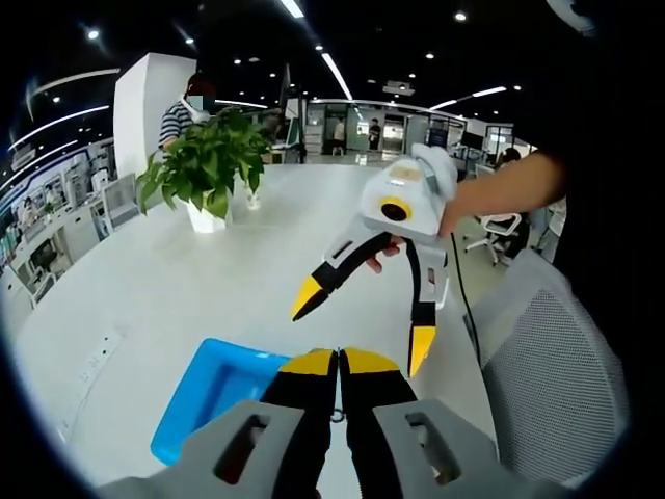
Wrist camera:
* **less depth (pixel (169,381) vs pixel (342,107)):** Pixel (169,381).
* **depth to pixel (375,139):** 549.2 cm.
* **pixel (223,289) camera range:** 36.3 cm.
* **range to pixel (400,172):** 16.7 cm.
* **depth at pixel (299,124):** 160.9 cm.
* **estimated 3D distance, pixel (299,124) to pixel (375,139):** 458.9 cm.
